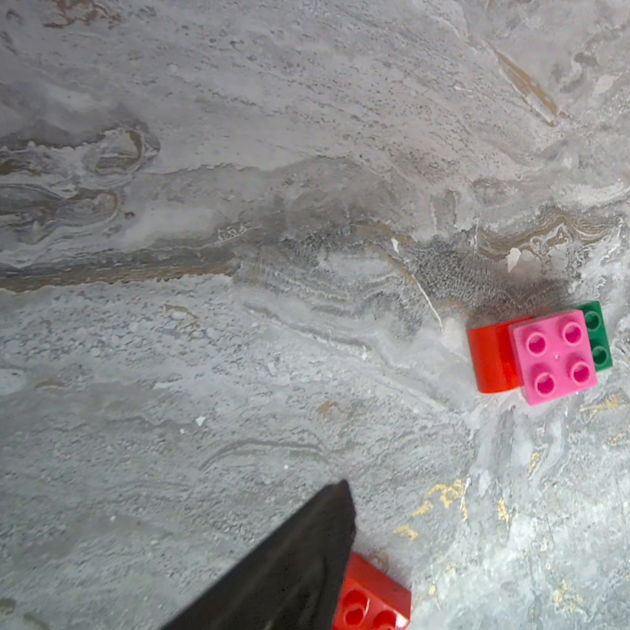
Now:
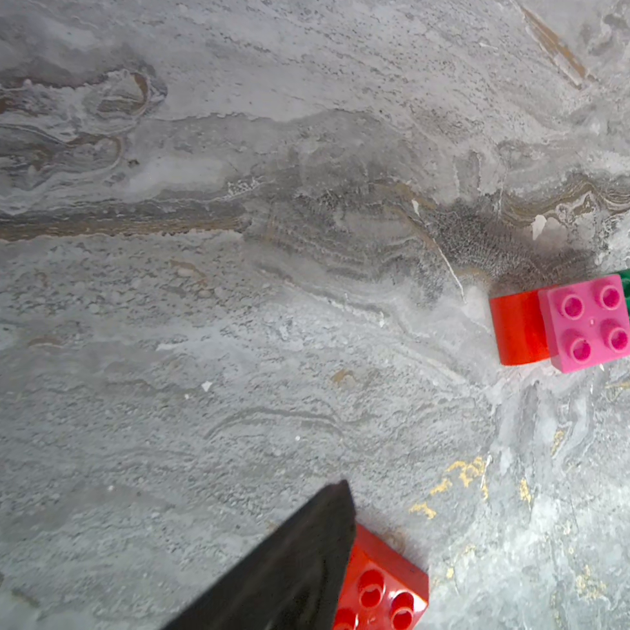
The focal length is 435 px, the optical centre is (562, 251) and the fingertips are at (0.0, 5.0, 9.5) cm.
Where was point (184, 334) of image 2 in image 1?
[179, 373]
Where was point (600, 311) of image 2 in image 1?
[563, 347]
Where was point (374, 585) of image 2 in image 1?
[358, 604]
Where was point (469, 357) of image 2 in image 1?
[447, 385]
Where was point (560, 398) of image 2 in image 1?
[535, 421]
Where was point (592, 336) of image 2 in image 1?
[557, 370]
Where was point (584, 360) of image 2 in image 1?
[547, 394]
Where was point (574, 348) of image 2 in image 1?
[539, 382]
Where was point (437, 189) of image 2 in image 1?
[415, 227]
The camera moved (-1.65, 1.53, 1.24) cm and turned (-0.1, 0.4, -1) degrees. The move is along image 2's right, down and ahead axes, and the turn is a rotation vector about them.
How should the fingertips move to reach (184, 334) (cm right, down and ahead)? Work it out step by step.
Match in image 1: (179, 373)
Lens distortion: small, but non-square pixels can throw off triangulation
Depth ≈ 17.9 cm
Right of the camera ≈ -15.6 cm
Down from the camera ≈ 3.2 cm
From the fingertips = (right, down, depth) − fingertips = (-15.6, 3.2, 17.9) − (0.0, 5.0, 9.5) = (-15.6, -1.8, 8.4) cm
Between the fingers? no
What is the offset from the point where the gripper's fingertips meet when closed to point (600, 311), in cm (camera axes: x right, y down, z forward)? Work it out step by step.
Match in image 1: (563, 347)
Lens distortion: small
Without the rotation = (563, 347) rotated by (0.1, -0.4, 1) degrees = (558, 346)
Shift in x = 558 − 600 = -42 px
Pixels from centre = 558 − 562 = -4 px
Depth = (focal length × move right − pixels from centre × move ahead) ÷ shift = (435 × (-1.65) − (-4) × 1.24) ÷ (-42) = (-717.75 − (-4.96)) ÷ (-42) = -712.79 ÷ (-42) = 17.0 cm
Right of the camera = (x − centre x) × depth ÷ focal length = (600 − 562) × 17.0 ÷ 435 = 1.5 cm
Down from the camera = (y − centre y) × depth ÷ focal length = (311 − 251) × 17.0 ÷ 435 = 2.3 cm
From the fingertips = (right, down, depth) − fingertips = (1.5, 2.3, 17.0) − (0.0, 5.0, 9.5) = (1.5, -2.7, 7.5) cm
Between the fingers? no
